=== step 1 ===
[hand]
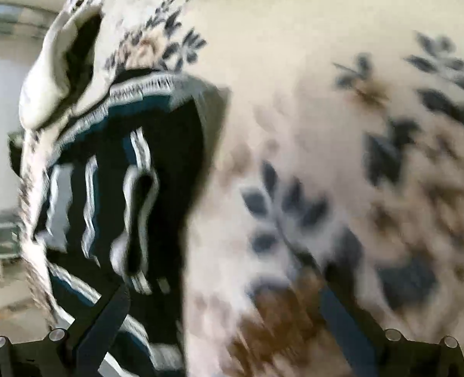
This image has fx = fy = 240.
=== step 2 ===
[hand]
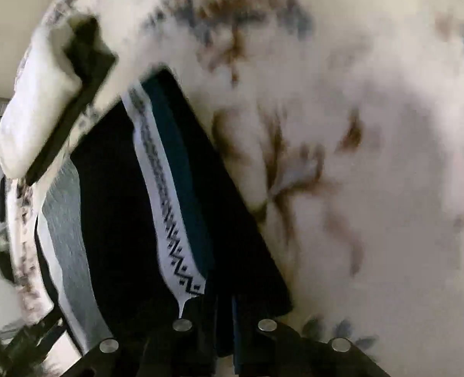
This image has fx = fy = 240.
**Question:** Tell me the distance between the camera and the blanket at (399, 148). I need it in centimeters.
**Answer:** around 10.2 centimeters

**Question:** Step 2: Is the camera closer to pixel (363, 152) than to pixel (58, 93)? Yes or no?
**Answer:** yes

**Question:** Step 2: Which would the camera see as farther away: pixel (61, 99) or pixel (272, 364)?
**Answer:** pixel (61, 99)

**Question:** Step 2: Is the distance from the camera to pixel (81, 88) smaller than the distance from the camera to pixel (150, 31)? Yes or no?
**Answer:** no

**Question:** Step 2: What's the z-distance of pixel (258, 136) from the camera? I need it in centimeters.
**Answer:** around 14.7 centimeters

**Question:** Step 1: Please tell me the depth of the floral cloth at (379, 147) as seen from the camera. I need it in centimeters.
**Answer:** around 12.8 centimeters

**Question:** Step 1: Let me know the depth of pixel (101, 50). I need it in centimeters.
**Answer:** around 35.2 centimeters

